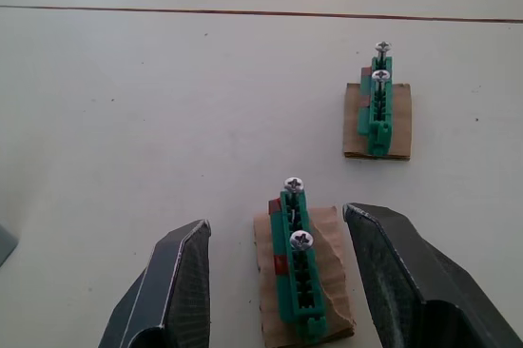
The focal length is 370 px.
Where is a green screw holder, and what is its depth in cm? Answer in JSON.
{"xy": [298, 282], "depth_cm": 10.3}
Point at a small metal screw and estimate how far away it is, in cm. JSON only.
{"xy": [301, 240], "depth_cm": 10.6}
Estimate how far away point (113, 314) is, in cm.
6.7
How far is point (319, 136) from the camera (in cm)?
15.4
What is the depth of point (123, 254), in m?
0.13
